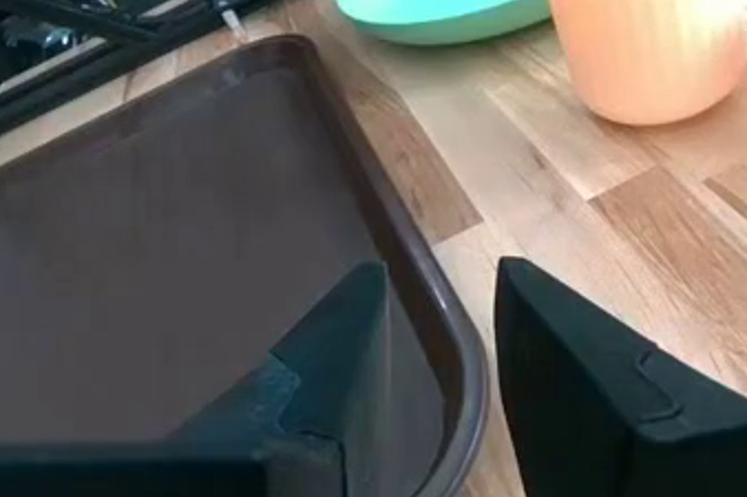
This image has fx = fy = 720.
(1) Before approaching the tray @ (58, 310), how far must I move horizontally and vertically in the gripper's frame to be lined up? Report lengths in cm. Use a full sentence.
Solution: To center the tray @ (58, 310) on the tool axis, the gripper moves 19.5 cm left and 17.5 cm down.
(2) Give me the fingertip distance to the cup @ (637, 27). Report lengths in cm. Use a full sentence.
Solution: From the end effector fingertips to the cup @ (637, 27) it is 23.9 cm.
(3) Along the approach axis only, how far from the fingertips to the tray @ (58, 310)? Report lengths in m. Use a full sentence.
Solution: Ignoring sideways offset, the tray @ (58, 310) is ahead of the fingertips along the tool axis by 0.269 m.
